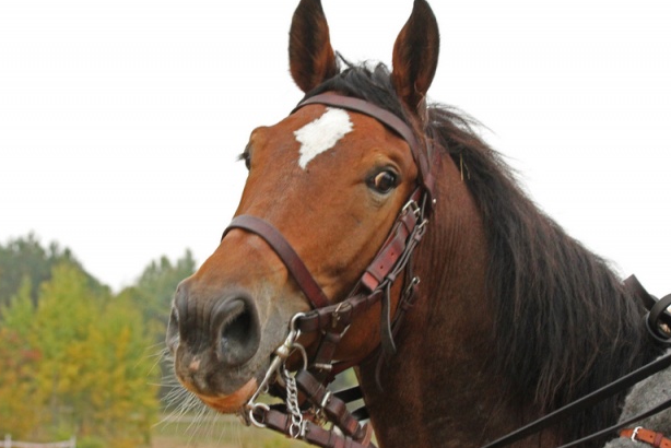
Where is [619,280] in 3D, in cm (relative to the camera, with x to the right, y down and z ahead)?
(161, 32, 452)

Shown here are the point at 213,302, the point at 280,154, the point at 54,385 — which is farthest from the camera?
the point at 54,385

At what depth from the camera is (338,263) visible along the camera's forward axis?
384 centimetres

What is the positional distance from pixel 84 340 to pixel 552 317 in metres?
44.1

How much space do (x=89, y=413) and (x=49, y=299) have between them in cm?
840

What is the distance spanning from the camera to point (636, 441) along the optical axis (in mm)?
3745

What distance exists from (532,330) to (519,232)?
1.79 ft

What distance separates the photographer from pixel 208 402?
3.51 metres

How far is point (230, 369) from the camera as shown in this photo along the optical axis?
3418mm

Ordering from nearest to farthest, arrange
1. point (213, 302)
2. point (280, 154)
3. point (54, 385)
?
point (213, 302) < point (280, 154) < point (54, 385)

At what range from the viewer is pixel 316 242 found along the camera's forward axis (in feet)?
12.3

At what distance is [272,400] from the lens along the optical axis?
7.89 meters

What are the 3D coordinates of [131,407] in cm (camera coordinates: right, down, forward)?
(-1021, 917, 4004)

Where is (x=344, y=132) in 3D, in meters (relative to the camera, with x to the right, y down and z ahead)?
(0.05, -0.46, 4.05)

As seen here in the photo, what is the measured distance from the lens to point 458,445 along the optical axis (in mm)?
4259

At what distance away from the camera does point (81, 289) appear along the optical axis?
52.5 m

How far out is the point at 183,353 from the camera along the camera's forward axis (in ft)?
11.1

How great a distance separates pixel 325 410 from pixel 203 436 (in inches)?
28.7

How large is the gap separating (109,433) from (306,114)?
39.0 metres

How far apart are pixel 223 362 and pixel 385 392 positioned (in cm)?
124

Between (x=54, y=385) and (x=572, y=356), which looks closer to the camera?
(x=572, y=356)

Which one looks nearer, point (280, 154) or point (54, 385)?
point (280, 154)
